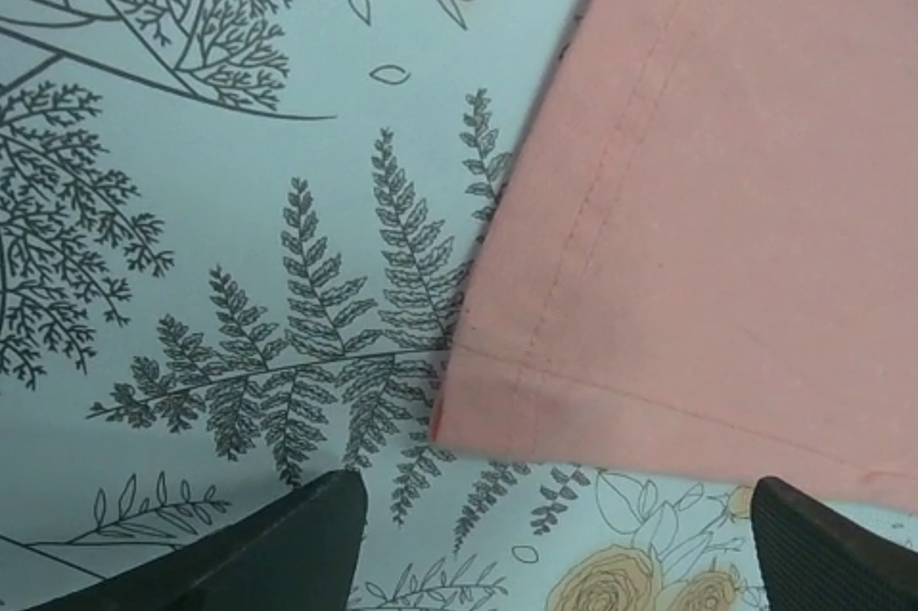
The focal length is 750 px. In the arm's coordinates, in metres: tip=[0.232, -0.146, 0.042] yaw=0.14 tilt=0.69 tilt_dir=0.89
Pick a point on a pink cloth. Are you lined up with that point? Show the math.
Pink cloth: at (838, 230)
Going straight down, the gripper lands at: (490, 438)
Error right in the image ≈ 0.104 m
Error up in the image ≈ 0.037 m
Image right, in the arm's axes = (cos(yaw), sin(yaw)) = (cos(0.14), sin(0.14)) = (0.990, 0.140)
Image up, in the arm's axes = (-sin(yaw), cos(yaw)) = (-0.140, 0.990)
Move = error right * image right + error up * image up = 0.104 * (0.990, 0.140) + 0.037 * (-0.140, 0.990) = (0.098, 0.051) m
New position = tip + move = (0.232, -0.146) + (0.098, 0.051) = (0.330, -0.095) m
Length of the move = sqrt(0.098^2 + 0.051^2) = 0.110 m
Lined up (within 0.02 m)? 0.110 >= 0.02, so no
